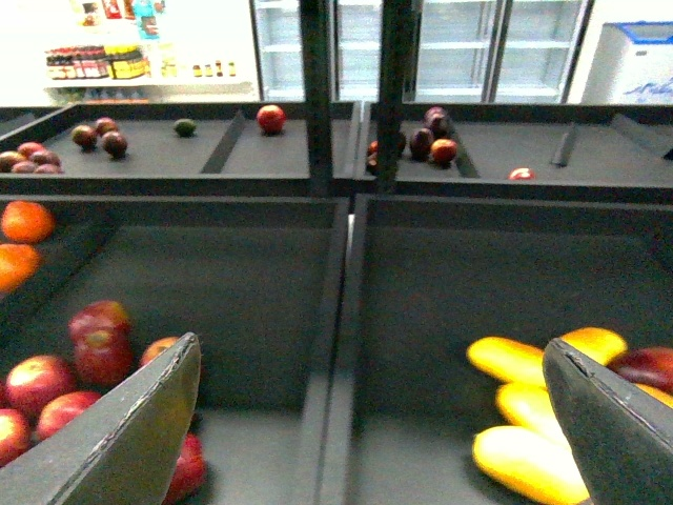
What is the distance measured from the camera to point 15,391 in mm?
506

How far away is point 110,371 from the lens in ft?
1.809

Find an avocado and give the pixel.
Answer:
(185, 127)

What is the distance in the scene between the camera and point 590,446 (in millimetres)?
83

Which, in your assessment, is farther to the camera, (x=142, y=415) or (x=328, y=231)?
(x=328, y=231)

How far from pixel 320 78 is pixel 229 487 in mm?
657

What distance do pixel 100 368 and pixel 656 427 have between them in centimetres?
60.9

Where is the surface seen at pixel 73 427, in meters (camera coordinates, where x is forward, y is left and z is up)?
(0.068, 0.043, -0.028)

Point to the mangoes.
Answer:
(525, 459)

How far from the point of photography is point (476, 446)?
45.9 cm

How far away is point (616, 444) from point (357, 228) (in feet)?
2.411

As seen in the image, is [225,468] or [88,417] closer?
[88,417]

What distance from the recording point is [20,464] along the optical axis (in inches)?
2.40

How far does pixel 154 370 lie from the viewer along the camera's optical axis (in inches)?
3.24

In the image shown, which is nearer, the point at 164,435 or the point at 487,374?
the point at 164,435

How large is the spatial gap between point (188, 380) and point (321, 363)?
446 mm

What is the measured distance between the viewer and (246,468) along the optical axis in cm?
47.0

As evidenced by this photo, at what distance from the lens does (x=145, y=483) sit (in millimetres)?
77

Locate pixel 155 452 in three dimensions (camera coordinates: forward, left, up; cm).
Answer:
(7.9, 3.5, -3.7)

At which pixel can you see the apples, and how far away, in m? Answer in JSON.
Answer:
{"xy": [24, 222], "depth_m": 0.859}
